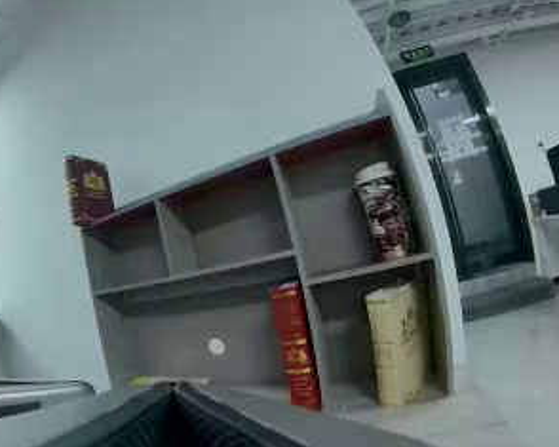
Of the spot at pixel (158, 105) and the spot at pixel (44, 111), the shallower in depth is the spot at pixel (158, 105).
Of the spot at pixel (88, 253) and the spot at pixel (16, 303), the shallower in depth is the spot at pixel (88, 253).
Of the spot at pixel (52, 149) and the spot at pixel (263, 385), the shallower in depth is the spot at pixel (263, 385).
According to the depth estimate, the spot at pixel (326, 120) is 0.733 meters from the camera.
